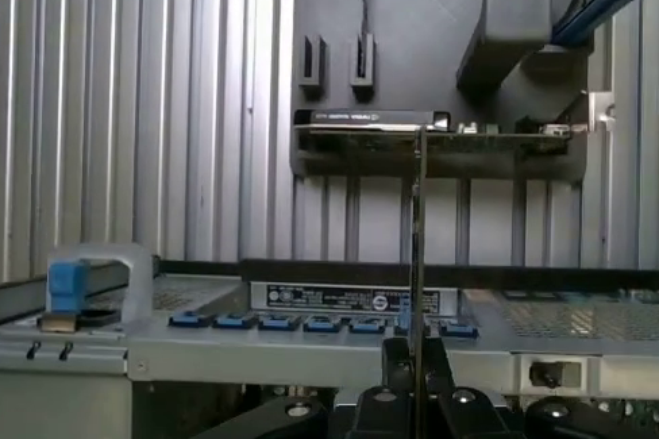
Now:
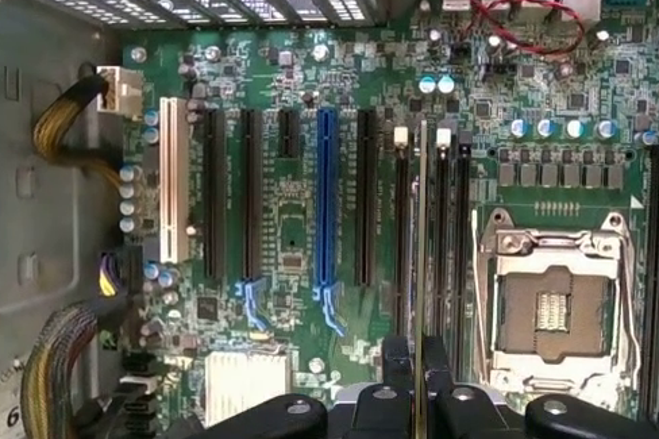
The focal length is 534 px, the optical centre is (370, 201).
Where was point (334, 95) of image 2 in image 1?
hidden
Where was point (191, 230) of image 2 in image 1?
out of view
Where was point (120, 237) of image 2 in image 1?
out of view
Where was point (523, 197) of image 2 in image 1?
out of view
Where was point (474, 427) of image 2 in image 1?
on the gripper
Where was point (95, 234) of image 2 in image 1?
out of view
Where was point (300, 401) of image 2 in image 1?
on the gripper
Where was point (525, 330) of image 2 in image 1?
out of view
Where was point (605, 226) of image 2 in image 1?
out of view
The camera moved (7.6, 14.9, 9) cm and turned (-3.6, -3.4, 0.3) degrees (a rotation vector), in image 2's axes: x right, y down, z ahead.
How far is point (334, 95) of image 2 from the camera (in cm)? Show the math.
Match in image 1: hidden, so can't triangulate
Depth ≈ 27.6 cm
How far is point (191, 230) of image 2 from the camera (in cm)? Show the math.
Match in image 1: out of view, so can't triangulate
Depth ≈ 27.8 cm
